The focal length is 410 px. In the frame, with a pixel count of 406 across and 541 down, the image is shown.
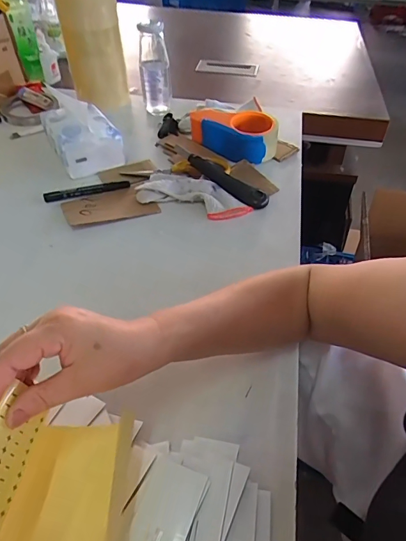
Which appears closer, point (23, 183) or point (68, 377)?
point (68, 377)

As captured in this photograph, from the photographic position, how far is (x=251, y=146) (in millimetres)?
693

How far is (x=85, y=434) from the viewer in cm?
35.3

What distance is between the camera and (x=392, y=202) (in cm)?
78.6

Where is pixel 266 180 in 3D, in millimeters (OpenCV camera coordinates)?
(106, -148, 669)

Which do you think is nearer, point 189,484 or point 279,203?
point 189,484

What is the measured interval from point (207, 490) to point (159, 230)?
36.6cm

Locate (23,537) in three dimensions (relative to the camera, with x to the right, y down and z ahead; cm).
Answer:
(-13.4, 20.1, 31.0)

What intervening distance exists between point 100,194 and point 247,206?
233mm

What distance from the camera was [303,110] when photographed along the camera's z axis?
3.007ft

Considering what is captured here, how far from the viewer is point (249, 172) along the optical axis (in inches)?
26.80

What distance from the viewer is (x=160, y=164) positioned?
2.432 ft

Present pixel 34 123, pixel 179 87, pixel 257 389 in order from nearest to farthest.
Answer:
pixel 257 389, pixel 34 123, pixel 179 87

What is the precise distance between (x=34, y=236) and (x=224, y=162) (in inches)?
12.97

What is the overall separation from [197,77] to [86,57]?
0.984 feet

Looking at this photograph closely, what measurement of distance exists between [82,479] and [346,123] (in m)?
0.854

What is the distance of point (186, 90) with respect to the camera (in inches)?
40.68

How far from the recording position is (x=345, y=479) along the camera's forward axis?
0.474 meters

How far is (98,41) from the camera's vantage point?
80.8 centimetres

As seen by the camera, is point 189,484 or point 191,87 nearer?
point 189,484

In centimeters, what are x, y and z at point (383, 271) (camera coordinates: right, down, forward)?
(16.6, 0.1, 36.3)

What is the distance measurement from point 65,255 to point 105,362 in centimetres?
32.0

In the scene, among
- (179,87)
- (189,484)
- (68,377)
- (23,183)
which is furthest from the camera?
(179,87)
